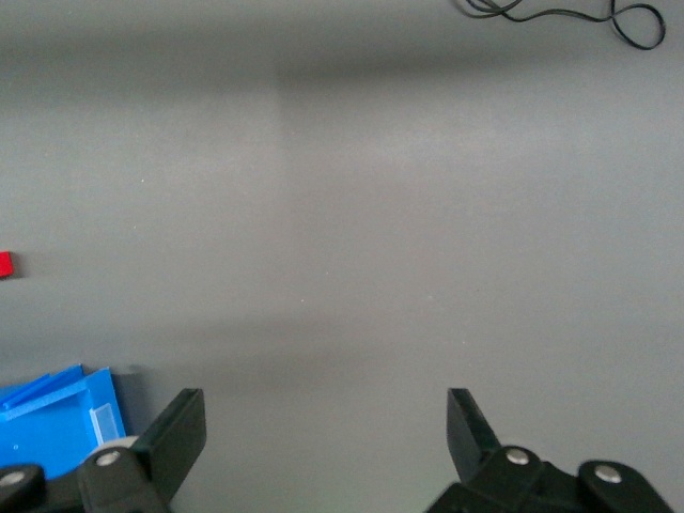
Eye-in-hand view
Please tell me the depth of point (x=25, y=191) as seen from the camera. No need to be exact. 62 centimeters.
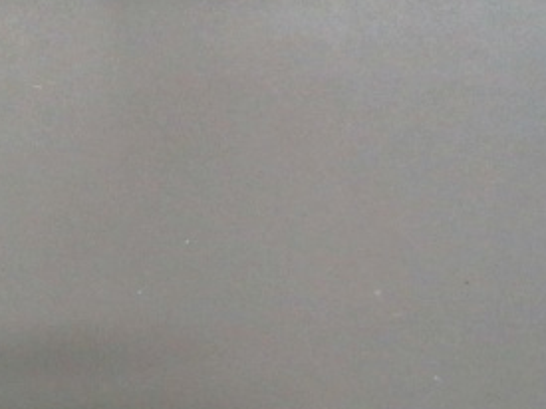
Please tell me the depth of point (x=523, y=326) as seen from the camera. No need to be exact. 63 centimeters.
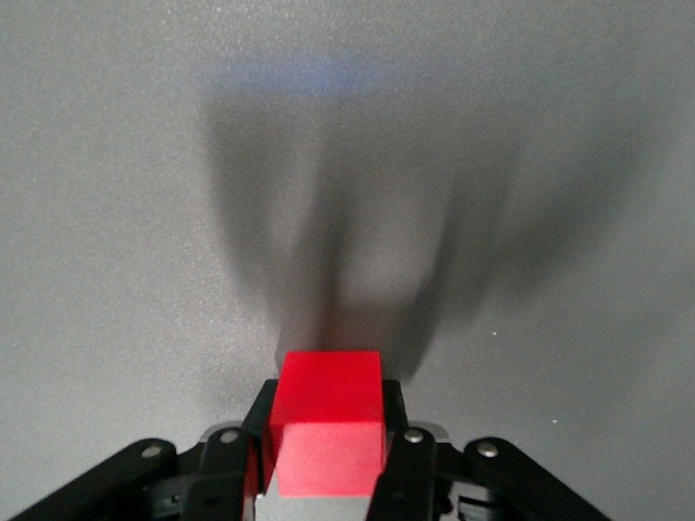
Please tell me the depth of point (x=523, y=413) as seen from the camera. No need to be exact. 18 centimeters.
